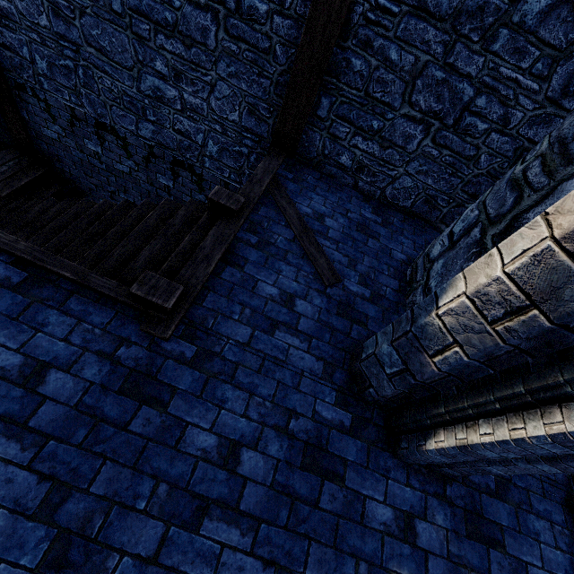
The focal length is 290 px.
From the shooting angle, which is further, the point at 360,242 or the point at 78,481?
the point at 360,242

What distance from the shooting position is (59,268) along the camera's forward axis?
2.39 m

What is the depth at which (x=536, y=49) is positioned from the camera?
2.96 m

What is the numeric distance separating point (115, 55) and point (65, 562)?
575 centimetres

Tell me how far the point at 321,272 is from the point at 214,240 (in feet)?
4.14

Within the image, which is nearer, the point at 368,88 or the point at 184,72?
the point at 368,88

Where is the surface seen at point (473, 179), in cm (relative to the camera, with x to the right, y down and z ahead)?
(263, -151, 405)

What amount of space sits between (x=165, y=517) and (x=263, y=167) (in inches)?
154

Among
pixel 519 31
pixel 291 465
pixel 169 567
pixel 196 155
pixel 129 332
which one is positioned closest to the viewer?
pixel 169 567

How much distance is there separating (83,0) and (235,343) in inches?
198

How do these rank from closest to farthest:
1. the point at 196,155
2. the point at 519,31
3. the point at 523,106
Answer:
the point at 519,31 → the point at 523,106 → the point at 196,155

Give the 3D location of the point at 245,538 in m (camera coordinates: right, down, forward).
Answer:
(-0.28, 1.67, 1.90)

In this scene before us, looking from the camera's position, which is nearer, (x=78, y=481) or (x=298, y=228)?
(x=78, y=481)

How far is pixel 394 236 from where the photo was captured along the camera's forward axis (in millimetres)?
4281

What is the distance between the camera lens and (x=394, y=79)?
348cm

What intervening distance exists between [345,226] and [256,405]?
106 inches

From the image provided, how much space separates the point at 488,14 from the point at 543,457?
3.97 metres

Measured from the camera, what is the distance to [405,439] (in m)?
2.43

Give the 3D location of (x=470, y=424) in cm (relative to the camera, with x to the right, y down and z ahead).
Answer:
(122, 92, 191)

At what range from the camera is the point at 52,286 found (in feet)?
7.79

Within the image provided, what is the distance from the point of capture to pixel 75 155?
5.93 meters

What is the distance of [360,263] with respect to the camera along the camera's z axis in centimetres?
373

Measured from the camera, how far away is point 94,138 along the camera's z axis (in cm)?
546
